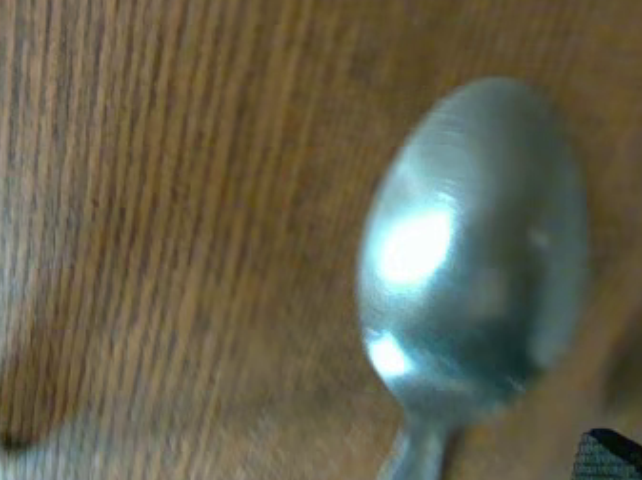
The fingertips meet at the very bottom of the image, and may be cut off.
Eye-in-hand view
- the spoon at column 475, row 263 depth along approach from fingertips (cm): 0.6
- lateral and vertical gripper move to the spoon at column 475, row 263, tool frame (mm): right 28 and up 32
